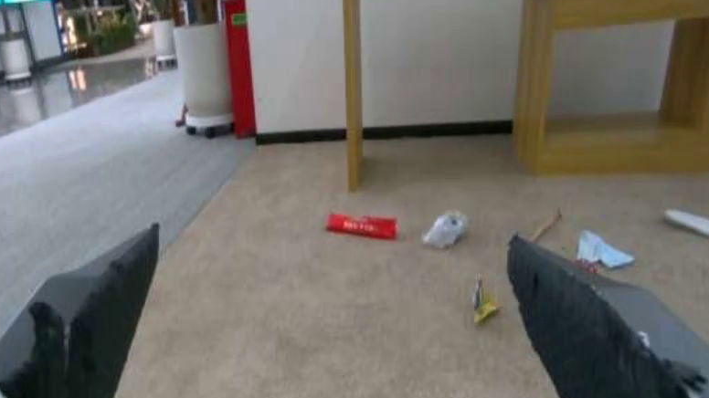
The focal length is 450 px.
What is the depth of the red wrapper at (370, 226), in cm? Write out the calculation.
Actual span ≈ 21.3 cm
Edge pixels: (327, 223), (396, 229)
Apparent span = √((396 - 327)² + (229 - 223)²) = 69 px
Depth = focal length · actual span / apparent span = 450 · 21.3 / 69 = 138.9 cm
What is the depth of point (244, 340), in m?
1.01
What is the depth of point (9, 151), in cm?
281.0
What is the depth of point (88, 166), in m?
2.35
